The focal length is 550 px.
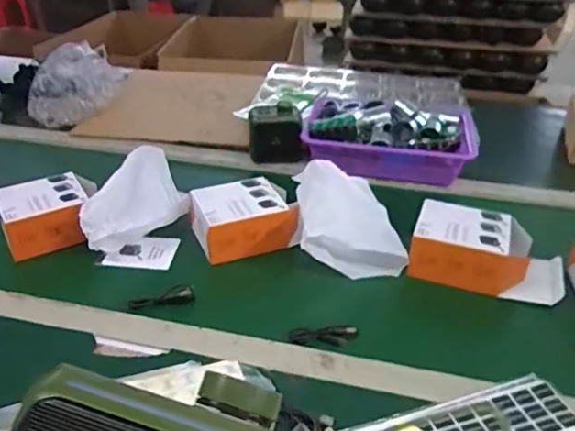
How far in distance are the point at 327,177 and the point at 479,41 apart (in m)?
1.863

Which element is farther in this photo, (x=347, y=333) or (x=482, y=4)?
(x=482, y=4)

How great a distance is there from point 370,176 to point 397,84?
477mm

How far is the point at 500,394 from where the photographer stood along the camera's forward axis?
0.536 m

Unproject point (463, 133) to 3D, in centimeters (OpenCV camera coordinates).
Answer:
(29.1, -13.6, 93.3)

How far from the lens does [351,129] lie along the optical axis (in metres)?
0.887

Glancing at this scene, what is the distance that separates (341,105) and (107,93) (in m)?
0.483

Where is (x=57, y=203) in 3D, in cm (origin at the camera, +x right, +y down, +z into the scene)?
(-31.7, -1.7, 74.7)

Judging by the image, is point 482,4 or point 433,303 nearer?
point 433,303

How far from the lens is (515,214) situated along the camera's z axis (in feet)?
2.996

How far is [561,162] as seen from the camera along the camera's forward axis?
102.0cm

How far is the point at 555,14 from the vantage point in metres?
2.411

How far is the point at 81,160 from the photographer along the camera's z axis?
103.2cm

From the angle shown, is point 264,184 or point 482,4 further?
point 482,4

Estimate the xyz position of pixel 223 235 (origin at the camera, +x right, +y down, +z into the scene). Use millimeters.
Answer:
(-83, 25, 709)

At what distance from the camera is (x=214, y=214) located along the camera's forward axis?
722 millimetres

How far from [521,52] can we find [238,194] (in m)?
2.078

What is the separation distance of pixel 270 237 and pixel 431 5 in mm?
1975

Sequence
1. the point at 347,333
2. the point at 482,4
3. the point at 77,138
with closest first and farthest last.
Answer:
the point at 347,333 → the point at 77,138 → the point at 482,4

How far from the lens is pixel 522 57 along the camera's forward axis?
2.427 m

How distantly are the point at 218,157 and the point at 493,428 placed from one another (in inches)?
24.88

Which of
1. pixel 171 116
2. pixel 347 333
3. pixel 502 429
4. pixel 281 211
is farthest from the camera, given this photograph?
pixel 171 116

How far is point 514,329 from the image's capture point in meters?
0.730
